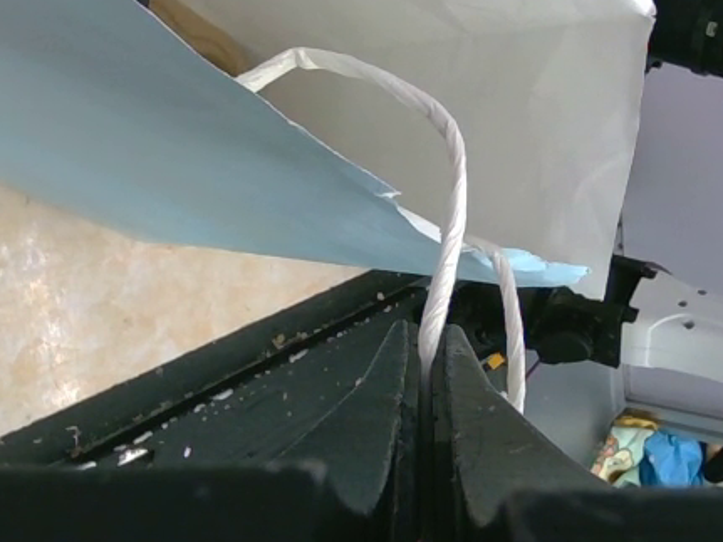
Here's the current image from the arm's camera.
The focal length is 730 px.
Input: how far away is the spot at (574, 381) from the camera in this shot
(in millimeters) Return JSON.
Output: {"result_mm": 824}
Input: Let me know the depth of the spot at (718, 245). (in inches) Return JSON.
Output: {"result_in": 32.1}
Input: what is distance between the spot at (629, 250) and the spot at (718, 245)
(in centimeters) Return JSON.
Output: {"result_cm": 11.3}
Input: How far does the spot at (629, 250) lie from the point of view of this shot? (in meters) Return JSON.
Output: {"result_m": 0.899}
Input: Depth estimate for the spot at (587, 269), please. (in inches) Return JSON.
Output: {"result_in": 9.8}
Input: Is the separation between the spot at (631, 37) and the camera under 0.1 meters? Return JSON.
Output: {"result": false}
